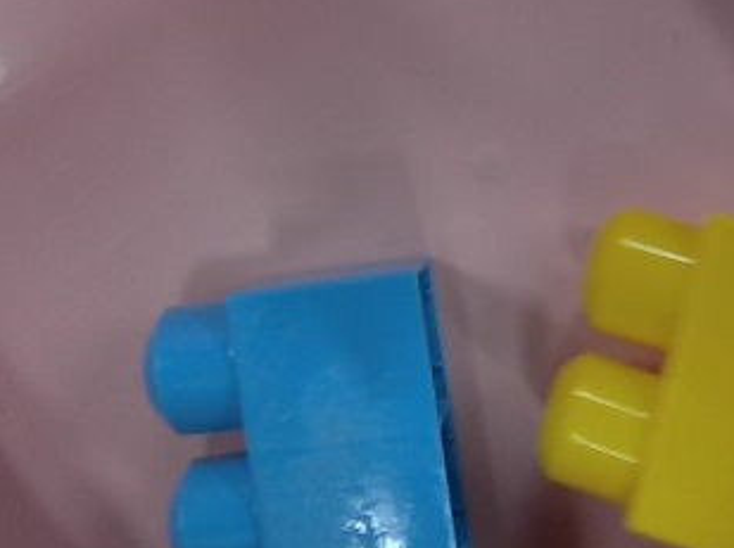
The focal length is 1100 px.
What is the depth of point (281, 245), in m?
0.251
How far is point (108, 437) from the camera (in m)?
0.251
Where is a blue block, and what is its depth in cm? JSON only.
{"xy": [336, 508], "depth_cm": 21.1}
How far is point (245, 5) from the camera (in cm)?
25.0
